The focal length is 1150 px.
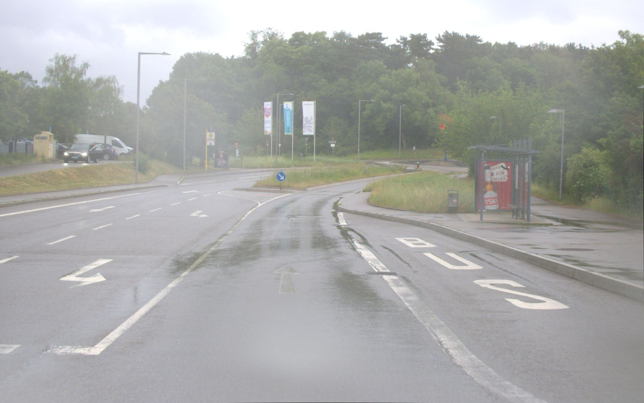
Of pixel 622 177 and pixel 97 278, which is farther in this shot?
pixel 622 177

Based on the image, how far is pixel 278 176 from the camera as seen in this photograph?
254ft

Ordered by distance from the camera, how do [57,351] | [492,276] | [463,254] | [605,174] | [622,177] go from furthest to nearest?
1. [605,174]
2. [622,177]
3. [463,254]
4. [492,276]
5. [57,351]

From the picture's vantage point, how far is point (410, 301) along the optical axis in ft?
43.2

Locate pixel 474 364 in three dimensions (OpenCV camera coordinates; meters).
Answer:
(1.21, 1.30, 8.97)

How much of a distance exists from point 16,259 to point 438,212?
1918 cm

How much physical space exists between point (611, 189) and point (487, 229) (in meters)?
24.4

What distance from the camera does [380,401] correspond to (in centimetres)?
737

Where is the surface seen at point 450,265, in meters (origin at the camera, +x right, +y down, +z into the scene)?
(2.05, 1.06, 18.07)

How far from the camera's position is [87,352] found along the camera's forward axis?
9.05 meters

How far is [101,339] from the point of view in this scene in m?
9.85

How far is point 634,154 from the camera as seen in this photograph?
44720mm

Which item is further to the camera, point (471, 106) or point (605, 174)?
point (471, 106)

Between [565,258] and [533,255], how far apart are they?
49.2 inches

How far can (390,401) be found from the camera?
23.8ft

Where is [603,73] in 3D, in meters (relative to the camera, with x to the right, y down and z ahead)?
(14.48, -6.26, 58.59)

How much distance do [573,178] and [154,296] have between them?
154 ft

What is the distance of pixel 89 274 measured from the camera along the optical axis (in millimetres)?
15531

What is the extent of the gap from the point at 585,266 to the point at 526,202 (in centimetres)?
2015

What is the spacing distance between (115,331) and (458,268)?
26.3 feet

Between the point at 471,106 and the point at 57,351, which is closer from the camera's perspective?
the point at 57,351

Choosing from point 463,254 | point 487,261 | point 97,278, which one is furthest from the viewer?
point 463,254

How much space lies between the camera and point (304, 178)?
77183 mm
